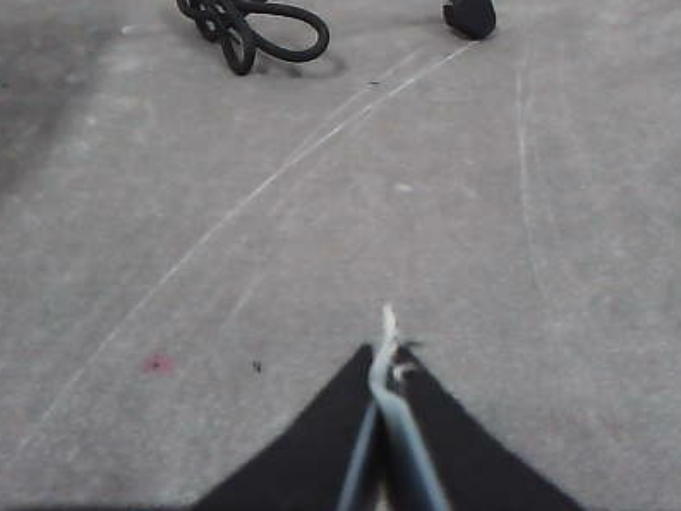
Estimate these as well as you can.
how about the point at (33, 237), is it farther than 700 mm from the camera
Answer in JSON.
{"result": false}
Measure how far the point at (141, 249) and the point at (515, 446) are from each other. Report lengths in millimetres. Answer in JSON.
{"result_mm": 182}
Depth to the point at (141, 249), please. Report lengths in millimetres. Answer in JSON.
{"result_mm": 345}
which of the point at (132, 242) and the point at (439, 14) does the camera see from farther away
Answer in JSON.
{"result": "point at (439, 14)"}
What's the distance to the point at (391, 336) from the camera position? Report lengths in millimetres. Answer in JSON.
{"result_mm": 280}
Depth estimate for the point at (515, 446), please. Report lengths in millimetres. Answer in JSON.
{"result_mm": 257}
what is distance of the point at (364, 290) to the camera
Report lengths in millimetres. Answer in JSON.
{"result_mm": 321}
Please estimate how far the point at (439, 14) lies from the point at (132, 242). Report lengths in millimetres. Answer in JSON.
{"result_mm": 336}
